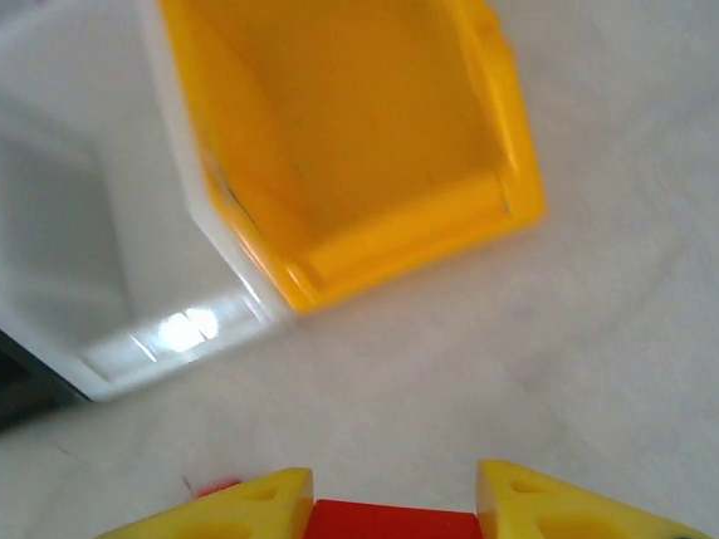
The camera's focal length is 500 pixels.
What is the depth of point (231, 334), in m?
0.234
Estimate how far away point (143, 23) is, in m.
0.214
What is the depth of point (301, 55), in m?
0.275
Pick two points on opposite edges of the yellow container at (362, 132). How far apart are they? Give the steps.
Actual size: about 12.1 cm
Edge pixels: (203, 163), (517, 82)
Apparent size = sqrt((517 - 203)^2 + (163 - 82)^2) = 324 px
